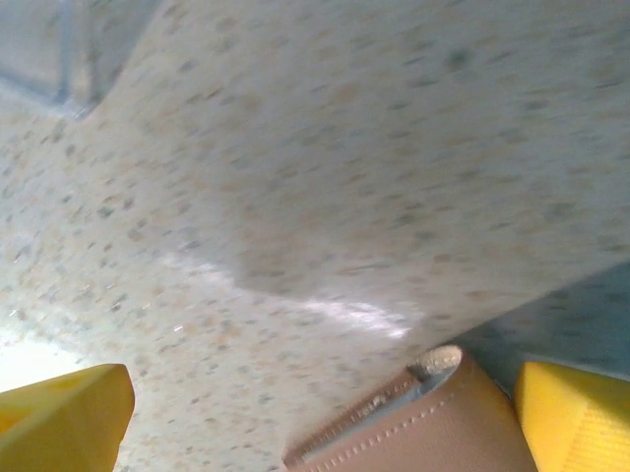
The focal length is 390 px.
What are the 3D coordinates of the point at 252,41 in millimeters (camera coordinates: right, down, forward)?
(-16, -49, 95)

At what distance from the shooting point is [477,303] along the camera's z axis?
102mm

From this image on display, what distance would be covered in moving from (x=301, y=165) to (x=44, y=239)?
98 millimetres

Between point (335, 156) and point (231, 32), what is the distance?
0.040m

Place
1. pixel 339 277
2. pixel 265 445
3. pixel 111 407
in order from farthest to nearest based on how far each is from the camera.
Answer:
1. pixel 265 445
2. pixel 339 277
3. pixel 111 407

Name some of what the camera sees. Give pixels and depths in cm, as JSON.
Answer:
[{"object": "brown card holder", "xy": [433, 423], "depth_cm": 9.2}]

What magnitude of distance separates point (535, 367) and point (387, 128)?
0.212 ft

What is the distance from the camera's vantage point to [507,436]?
0.090 metres

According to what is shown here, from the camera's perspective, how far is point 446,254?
0.100 meters

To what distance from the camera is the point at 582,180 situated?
8.7 cm

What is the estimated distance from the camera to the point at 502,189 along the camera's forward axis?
3.60 inches

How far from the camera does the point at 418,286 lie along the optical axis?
10.4 cm

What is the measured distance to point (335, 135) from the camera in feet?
0.319

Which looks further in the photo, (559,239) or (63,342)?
(63,342)

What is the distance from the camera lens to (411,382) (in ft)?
0.363

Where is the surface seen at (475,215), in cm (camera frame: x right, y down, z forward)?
(3.9, -0.6, 9.5)

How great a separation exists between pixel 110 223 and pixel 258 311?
0.056 m

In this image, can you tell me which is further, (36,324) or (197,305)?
(36,324)
